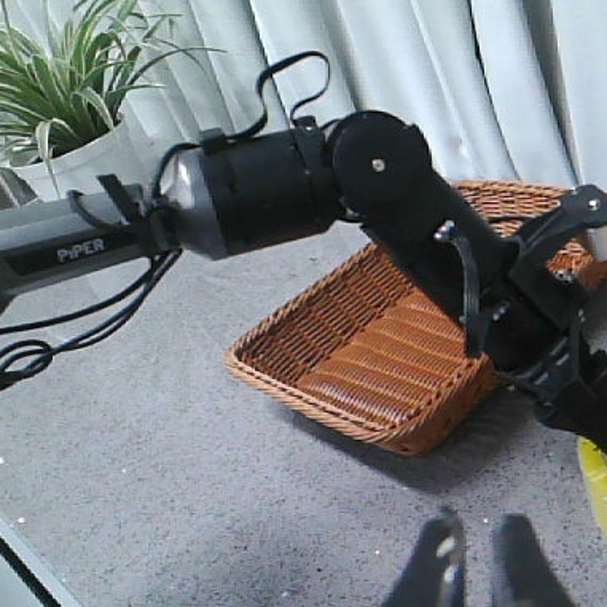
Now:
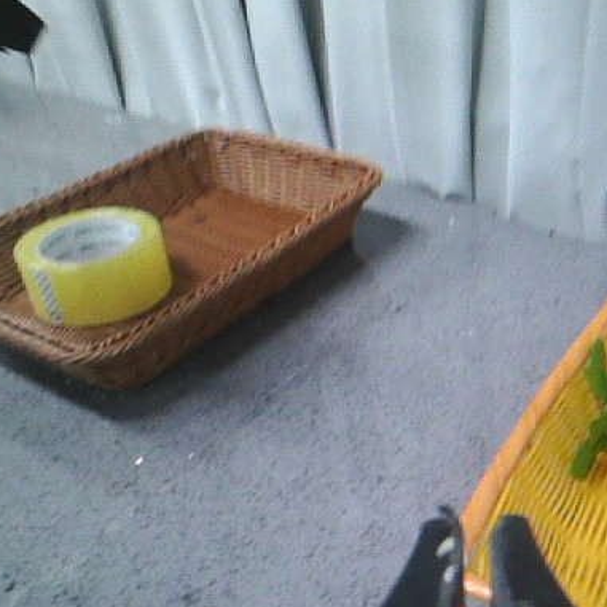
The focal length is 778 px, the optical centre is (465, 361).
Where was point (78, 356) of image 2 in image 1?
[380, 435]
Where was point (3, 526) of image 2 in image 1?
[333, 596]
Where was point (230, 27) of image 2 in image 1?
[468, 79]
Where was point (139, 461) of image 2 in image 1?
hidden
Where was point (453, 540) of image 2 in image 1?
on the gripper
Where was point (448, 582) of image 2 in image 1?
on the gripper
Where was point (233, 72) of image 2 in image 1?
[474, 120]
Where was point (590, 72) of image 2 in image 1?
out of view
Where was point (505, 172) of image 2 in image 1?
out of view
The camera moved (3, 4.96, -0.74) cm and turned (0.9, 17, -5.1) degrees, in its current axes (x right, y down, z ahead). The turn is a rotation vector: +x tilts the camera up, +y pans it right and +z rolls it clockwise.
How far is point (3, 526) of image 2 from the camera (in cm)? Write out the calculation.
Match in image 1: (333, 596)
Lens distortion: too large to triangulate
Depth ≈ 47.9 cm
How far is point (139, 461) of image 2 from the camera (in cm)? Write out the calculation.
Match in image 1: hidden, so can't triangulate
Depth ≈ 52.1 cm
